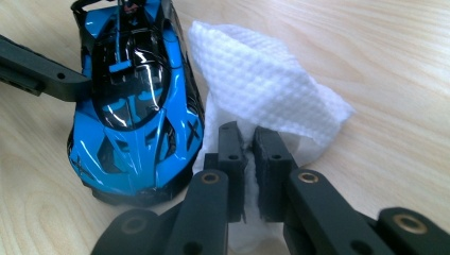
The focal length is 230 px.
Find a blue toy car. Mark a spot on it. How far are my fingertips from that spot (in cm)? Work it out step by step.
Where the fingertips would meet: pixel (242, 140), depth ≈ 11.2 cm
Blue toy car: pixel (136, 135), depth ≈ 10.9 cm
Forward = object depth - fingertip depth = 10.9 - 11.2 = -0.3 cm
Right of the fingertips ≈ -5.1 cm
Down from the fingertips ≈ -0.3 cm
Total distance = √(forward² + right² + down²) = √((-0.3)² + (-5.1)² + (-0.3)²) = 5.1 cm
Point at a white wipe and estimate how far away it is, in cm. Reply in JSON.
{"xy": [264, 94], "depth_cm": 8.3}
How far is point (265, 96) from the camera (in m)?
0.083
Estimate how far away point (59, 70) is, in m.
0.103
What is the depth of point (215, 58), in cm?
8.5
